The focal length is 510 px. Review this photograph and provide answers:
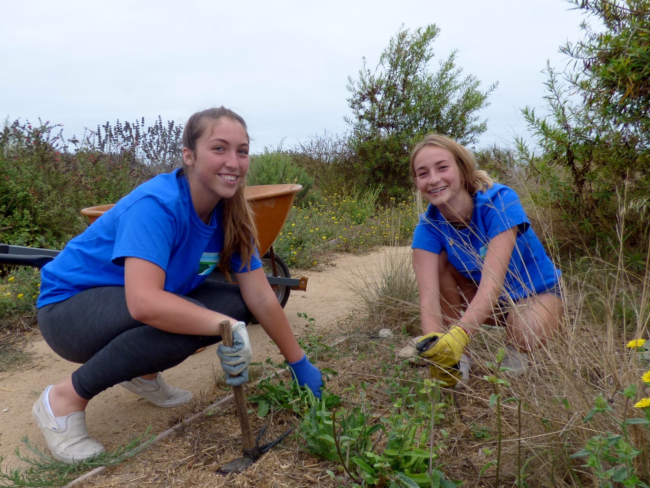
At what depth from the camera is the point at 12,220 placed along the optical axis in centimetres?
448

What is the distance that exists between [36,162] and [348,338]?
3.94m

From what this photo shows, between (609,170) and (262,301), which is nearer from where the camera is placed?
(262,301)

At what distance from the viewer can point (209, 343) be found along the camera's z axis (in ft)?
6.49

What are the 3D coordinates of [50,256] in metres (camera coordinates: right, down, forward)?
(-1.26, 0.06, 2.33)

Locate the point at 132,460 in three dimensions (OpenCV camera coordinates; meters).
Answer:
(-0.68, 0.77, 1.80)

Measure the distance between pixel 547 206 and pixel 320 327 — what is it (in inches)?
78.7

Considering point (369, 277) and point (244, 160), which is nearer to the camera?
point (244, 160)

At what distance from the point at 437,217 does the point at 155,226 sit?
137cm

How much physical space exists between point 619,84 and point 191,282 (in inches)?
103

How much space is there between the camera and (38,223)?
469 centimetres

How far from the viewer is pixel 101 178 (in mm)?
5600

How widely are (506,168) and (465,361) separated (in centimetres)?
311

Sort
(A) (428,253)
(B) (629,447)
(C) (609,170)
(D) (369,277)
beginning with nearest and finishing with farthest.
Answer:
1. (B) (629,447)
2. (A) (428,253)
3. (C) (609,170)
4. (D) (369,277)

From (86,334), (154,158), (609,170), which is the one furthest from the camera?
(154,158)

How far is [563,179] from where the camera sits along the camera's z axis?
3.80m

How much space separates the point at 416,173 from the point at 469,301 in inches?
29.3

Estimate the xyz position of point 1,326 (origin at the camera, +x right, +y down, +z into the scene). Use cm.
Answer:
(-209, 53, 328)

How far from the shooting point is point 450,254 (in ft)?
7.87

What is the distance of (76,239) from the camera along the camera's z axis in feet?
6.69

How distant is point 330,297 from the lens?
13.5ft

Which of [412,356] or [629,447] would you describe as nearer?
[629,447]

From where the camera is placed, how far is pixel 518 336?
2.04 m
